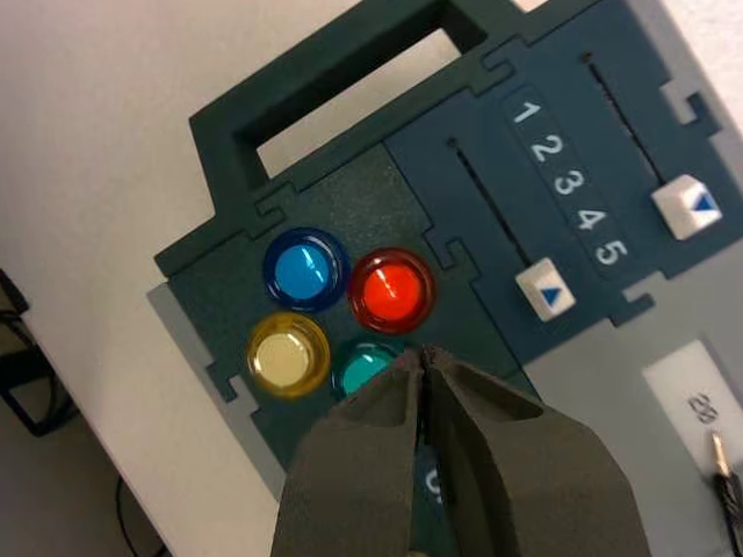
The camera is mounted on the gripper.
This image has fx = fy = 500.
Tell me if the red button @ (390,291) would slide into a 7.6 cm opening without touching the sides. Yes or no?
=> yes
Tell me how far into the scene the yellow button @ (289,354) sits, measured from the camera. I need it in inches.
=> Roughly 7.1 in from the viewpoint.
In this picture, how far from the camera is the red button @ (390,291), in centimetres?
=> 17.7 cm.
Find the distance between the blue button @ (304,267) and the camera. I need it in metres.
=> About 0.178 m from the camera.
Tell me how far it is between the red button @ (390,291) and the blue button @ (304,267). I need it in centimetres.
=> 3.2 cm
